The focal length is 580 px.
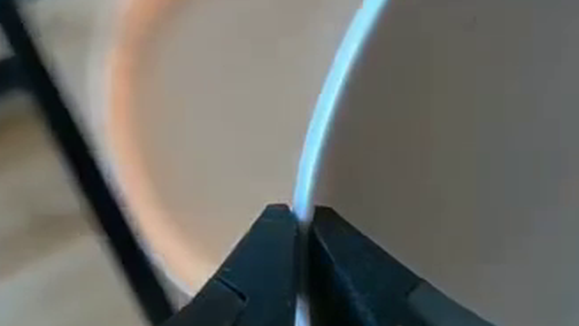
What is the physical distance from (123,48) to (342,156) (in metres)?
0.128

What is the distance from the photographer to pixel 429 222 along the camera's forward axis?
125 millimetres

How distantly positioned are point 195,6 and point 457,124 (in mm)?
133

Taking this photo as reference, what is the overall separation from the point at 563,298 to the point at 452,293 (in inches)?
1.28

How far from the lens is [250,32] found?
0.227m

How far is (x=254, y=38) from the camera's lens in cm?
22.7

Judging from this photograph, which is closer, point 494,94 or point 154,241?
point 494,94

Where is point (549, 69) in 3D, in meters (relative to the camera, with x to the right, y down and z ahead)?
(0.055, -0.020, 0.125)

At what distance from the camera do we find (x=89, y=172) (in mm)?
179

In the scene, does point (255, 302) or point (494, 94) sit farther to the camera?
point (494, 94)

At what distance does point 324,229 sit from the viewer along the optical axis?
0.307 feet

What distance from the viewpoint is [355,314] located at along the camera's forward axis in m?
0.072

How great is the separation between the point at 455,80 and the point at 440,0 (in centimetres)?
1.7

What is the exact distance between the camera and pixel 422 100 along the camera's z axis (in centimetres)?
11.6

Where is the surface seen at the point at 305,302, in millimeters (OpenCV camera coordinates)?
(2, 22, 94)

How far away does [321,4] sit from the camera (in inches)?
9.30

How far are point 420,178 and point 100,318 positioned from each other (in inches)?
11.00

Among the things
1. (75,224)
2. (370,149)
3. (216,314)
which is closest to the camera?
(216,314)

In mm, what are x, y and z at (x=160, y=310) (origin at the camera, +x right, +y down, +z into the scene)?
(-42, 47, 183)

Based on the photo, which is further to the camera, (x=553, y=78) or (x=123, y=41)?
(x=123, y=41)

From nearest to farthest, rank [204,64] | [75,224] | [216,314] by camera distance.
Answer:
[216,314], [204,64], [75,224]

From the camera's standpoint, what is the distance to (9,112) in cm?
33.1

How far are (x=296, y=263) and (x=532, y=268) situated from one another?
80 millimetres
